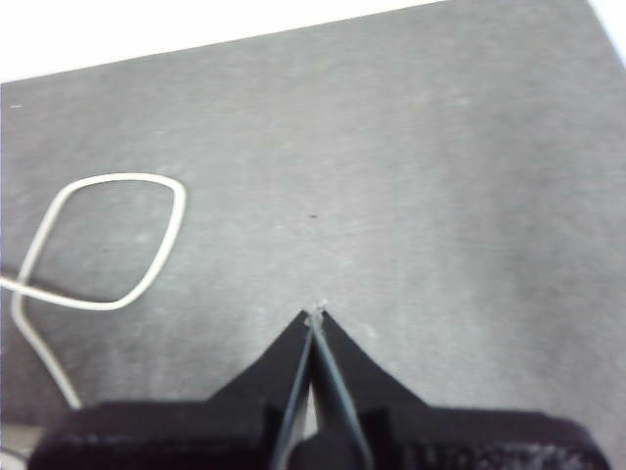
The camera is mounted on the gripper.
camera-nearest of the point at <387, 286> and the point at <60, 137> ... The point at <387, 286>.
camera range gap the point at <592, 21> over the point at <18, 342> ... 0.099 metres.
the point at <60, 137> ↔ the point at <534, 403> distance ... 0.604 metres.
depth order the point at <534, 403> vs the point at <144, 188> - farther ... The point at <144, 188>.
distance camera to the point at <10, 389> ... 0.430 metres.
